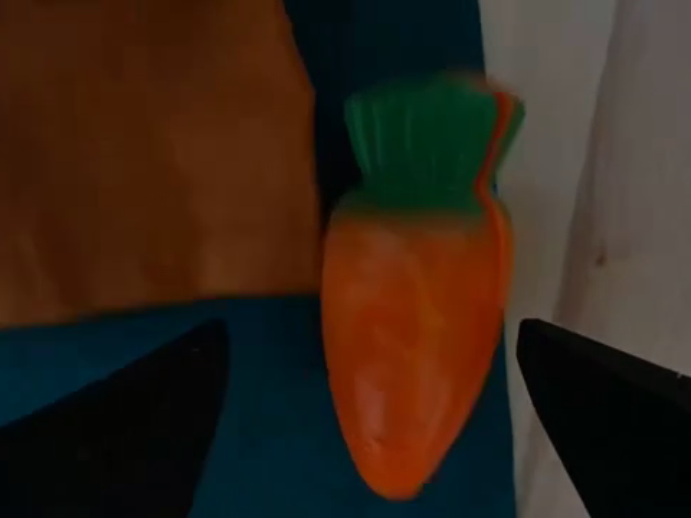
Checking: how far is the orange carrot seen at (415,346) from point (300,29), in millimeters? I'd say 74 mm.
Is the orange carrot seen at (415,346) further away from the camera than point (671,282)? Nope
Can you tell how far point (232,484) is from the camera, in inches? That's 5.3 in.
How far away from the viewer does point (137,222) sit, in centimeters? It's 10.9 cm away.
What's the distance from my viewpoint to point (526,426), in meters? Roughly 0.136 m from the viewpoint.
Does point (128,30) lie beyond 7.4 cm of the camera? Yep
